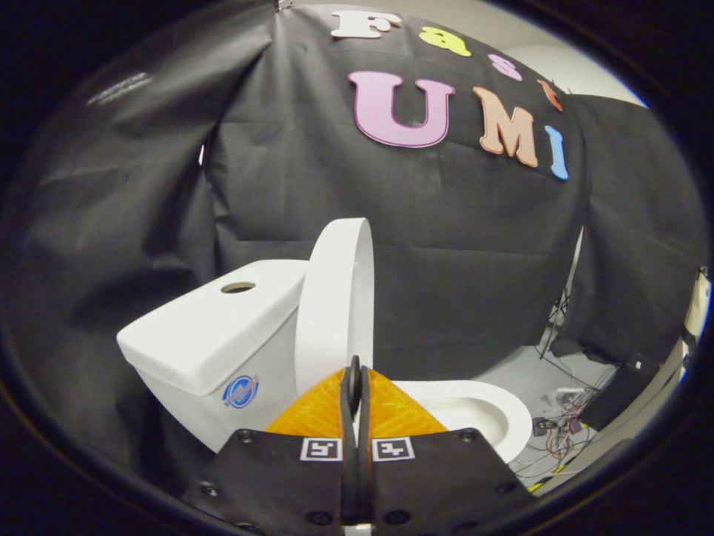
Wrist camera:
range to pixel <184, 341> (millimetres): 151
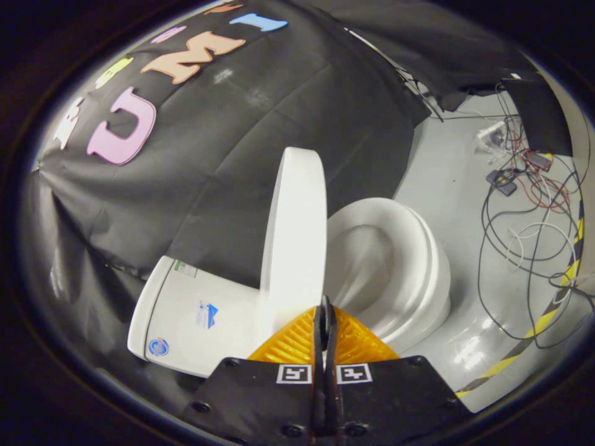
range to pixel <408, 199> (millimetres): 763
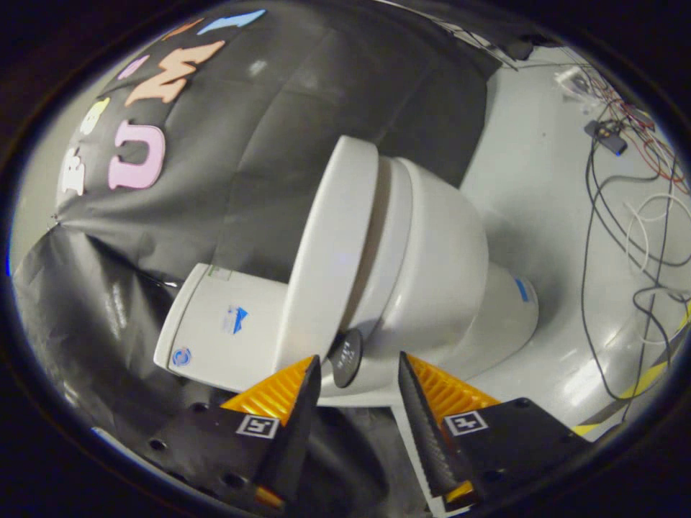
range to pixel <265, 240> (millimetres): 741
